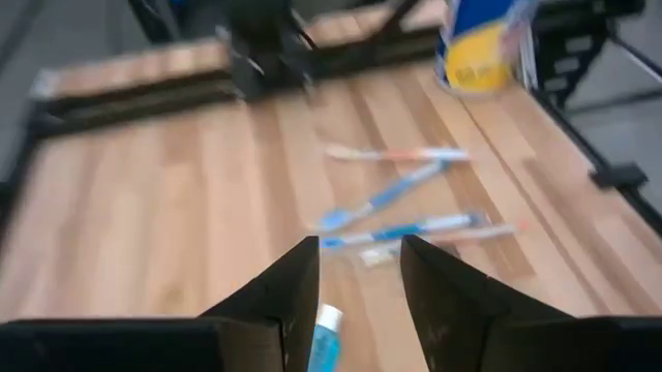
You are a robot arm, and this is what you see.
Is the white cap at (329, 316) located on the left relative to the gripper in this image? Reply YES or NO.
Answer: YES.
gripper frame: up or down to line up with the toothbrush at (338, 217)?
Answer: Down.
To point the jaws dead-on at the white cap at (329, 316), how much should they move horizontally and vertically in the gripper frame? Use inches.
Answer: 0.6in left, then 6.7in down.
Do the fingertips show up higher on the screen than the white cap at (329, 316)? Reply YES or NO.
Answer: YES.
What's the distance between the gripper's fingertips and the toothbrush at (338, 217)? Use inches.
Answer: Approx. 11.2in.
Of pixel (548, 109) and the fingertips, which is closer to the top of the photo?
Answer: Pixel (548, 109).
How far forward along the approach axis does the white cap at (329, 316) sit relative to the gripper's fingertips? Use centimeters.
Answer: Approx. 16.4cm.
